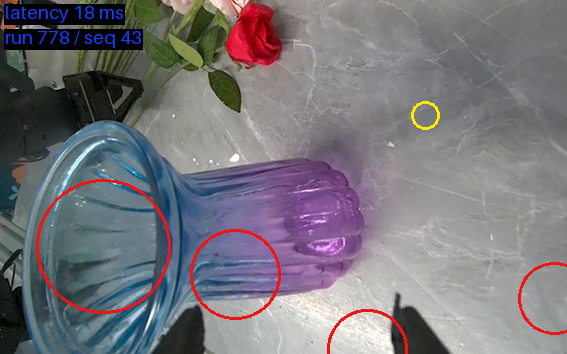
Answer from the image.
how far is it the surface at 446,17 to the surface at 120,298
Approximately 0.303 meters
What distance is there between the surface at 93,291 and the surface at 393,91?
Approximately 0.258 meters
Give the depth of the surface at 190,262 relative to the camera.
Approximately 0.147 meters
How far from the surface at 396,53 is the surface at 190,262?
Approximately 0.251 meters
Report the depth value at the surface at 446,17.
Approximately 0.283 meters
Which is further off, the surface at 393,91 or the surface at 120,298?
The surface at 393,91
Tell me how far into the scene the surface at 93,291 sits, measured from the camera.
Approximately 0.186 meters
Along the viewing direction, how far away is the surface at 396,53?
Approximately 0.305 meters
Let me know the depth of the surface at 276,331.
Approximately 0.359 meters
